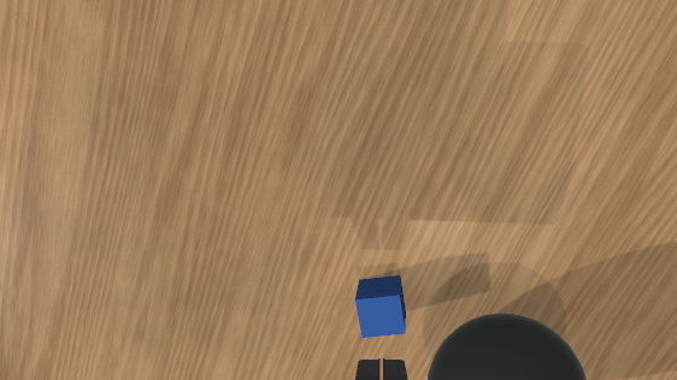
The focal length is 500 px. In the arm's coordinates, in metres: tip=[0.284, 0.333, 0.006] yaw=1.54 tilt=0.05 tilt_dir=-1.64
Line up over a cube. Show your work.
Cube: at (381, 307)
Where the gripper would land: (386, 305)
Error right in the image ≈ -0.002 m
Error up in the image ≈ -0.001 m
Image right, in the arm's axes = (cos(yaw), sin(yaw)) = (cos(1.54), sin(1.54)) = (0.031, 1.000)
Image up, in the arm's axes = (-sin(yaw), cos(yaw)) = (-1.000, 0.031)
Move = error right · image right + error up · image up = -0.002 · (0.031, 1.000) + (-0.001) · (-1.000, 0.031) = (0.001, -0.002) m
Target = tip + move = (0.284, 0.333) + (0.001, -0.002) = (0.285, 0.331) m
Distance to move = √(0.001² + (-0.002)²) = 0.002 m
Lined up already (within 0.02 m)? 0.002 < 0.02, so yes
